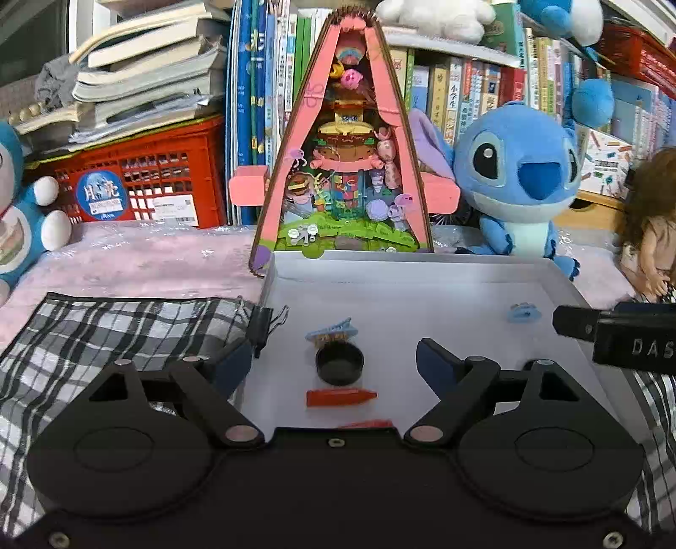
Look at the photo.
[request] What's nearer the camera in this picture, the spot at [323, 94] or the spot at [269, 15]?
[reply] the spot at [323, 94]
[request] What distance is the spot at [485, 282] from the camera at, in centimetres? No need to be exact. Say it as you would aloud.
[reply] twenty-nine centimetres
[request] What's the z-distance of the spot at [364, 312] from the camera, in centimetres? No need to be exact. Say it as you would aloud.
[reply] twenty-six centimetres
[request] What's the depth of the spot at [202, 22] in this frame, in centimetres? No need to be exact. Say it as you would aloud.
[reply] twenty-two centimetres
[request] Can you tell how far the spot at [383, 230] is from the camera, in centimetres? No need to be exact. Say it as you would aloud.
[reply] twenty-eight centimetres
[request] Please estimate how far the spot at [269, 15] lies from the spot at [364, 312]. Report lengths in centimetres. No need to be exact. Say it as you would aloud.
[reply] thirty-one centimetres
